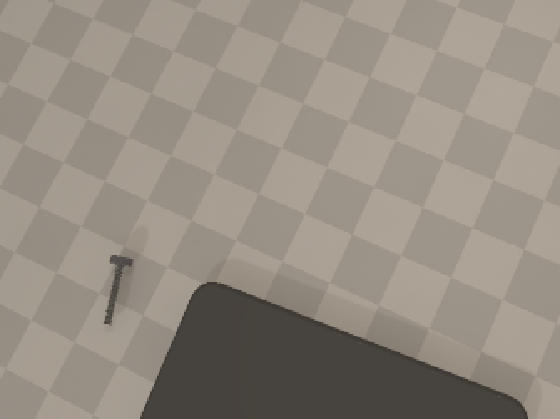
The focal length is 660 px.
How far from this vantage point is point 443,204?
0.940 feet

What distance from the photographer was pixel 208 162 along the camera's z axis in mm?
316

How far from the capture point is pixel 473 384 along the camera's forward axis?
261 mm

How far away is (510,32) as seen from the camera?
0.296 m

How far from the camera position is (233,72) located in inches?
12.70

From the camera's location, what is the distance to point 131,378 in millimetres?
302

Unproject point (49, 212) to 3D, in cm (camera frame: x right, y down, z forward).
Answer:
(-10.7, 0.2, 32.8)

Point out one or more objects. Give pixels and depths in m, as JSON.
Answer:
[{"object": "bolt", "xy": [116, 281], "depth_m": 0.306}, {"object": "phone", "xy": [318, 409], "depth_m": 0.273}]

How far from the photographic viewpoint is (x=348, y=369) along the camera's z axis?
27.3cm

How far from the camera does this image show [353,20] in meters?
0.315
